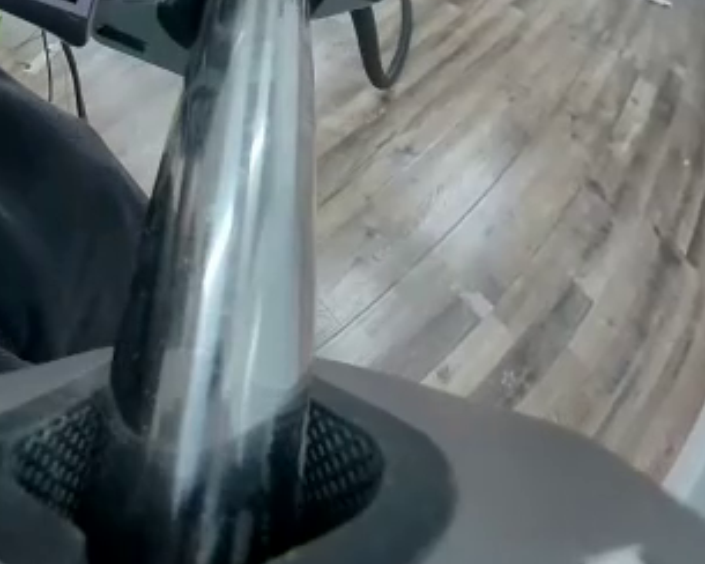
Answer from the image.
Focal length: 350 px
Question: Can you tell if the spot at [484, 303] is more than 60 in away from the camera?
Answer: No.

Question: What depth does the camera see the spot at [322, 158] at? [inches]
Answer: 37.6 in.

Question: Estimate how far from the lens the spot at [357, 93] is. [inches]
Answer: 40.8 in.

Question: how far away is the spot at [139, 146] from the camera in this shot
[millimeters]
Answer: 931 mm.

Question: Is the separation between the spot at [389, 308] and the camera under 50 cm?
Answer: No.

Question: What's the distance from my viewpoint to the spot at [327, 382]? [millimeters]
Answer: 94 mm.

